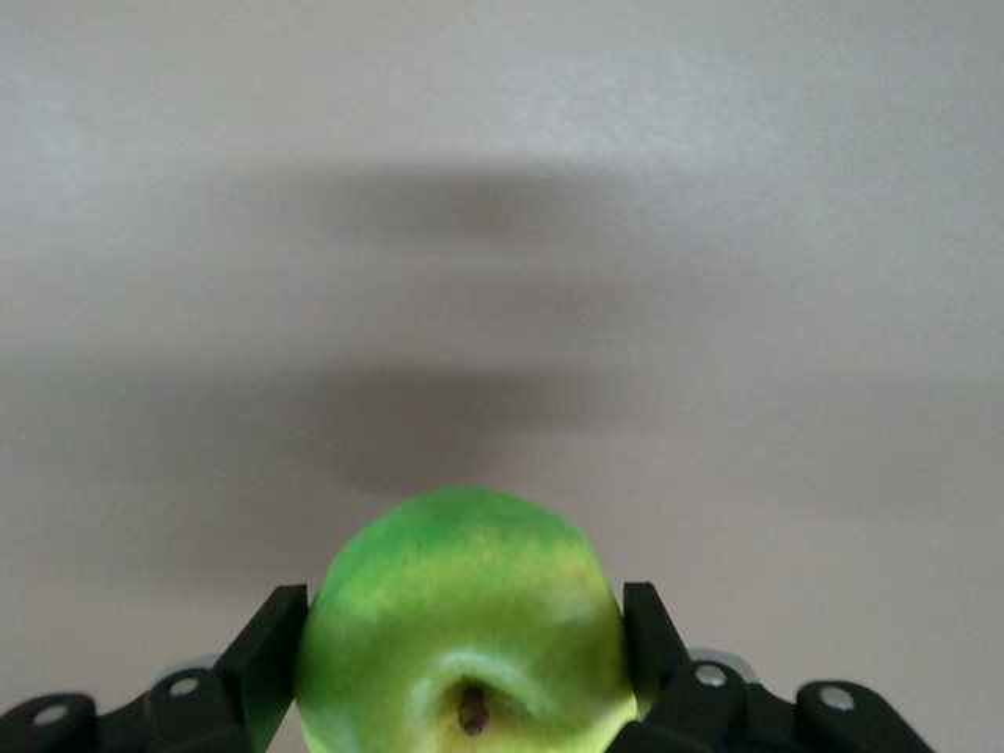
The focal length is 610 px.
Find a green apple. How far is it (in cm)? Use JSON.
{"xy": [465, 628], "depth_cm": 12.5}
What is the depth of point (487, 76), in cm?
27.4
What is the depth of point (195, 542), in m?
0.366
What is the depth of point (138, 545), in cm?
37.0
